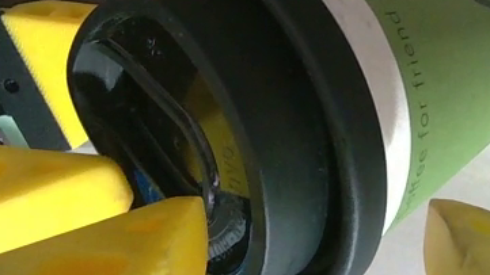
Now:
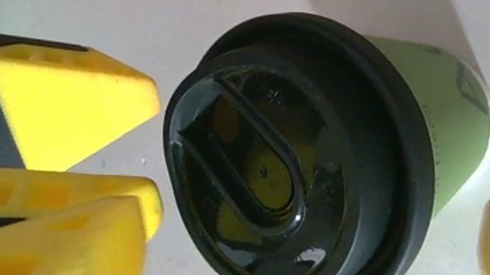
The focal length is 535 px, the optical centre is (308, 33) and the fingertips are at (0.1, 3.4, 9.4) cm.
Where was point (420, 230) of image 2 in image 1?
[371, 221]
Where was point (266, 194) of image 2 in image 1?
[191, 167]
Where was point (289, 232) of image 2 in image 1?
[210, 218]
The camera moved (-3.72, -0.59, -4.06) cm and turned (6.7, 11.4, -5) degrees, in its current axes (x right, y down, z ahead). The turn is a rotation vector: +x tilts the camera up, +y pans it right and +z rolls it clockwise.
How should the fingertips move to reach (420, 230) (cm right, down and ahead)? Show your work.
Match in image 1: (371, 221)
Lens distortion: small
With the camera's turn undone = (371, 221) rotated by (-6.7, -11.4, 5) degrees = (244, 295)
Shift in x = 244 - 420 = -176 px
Pixels from centre = 244 - 308 = -64 px
Depth = (focal length * move right - pixels from centre * move ahead) / shift = (535 * (-3.72) - (-64) * (-4.06)) / (-176) = (-1990.2 - 259.84) / (-176) = -2250.04 / (-176) = 12.8 cm
Right of the camera = (x - centre x) * depth / focal length = (420 - 308) * 12.8 / 535 = 2.7 cm
Down from the camera = (y - centre y) * depth / focal length = (230 - 33) * 12.8 / 535 = 4.7 cm
From the fingertips = (right, down, depth) - fingertips = (2.7, 4.7, 12.8) - (0.1, 3.4, 9.4) = (2.6, 1.3, 3.4) cm
Would closing now pinch that exact spot? no
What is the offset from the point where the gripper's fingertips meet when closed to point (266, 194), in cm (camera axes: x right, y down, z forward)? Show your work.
Match in image 1: (191, 167)
Lens distortion: small
With the camera's turn undone = (191, 167) rotated by (-6.7, -11.4, 5) degrees = (50, 231)
Shift in x = 50 - 266 = -216 px
Pixels from centre = 50 - 308 = -258 px
Depth = (focal length * move right - pixels from centre * move ahead) / shift = (535 * (-3.72) - (-258) * (-4.06)) / (-216) = (-1990.2 - 1047.48) / (-216) = -3037.68 / (-216) = 14.1 cm
Right of the camera = (x - centre x) * depth / focal length = (266 - 308) * 14.1 / 535 = -1.1 cm
Down from the camera = (y - centre y) * depth / focal length = (194 - 33) * 14.1 / 535 = 4.2 cm
From the fingertips = (right, down, depth) - fingertips = (-1.1, 4.2, 14.1) - (0.1, 3.4, 9.4) = (-1.2, 0.8, 4.7) cm
Would closing now pinch that exact spot? no
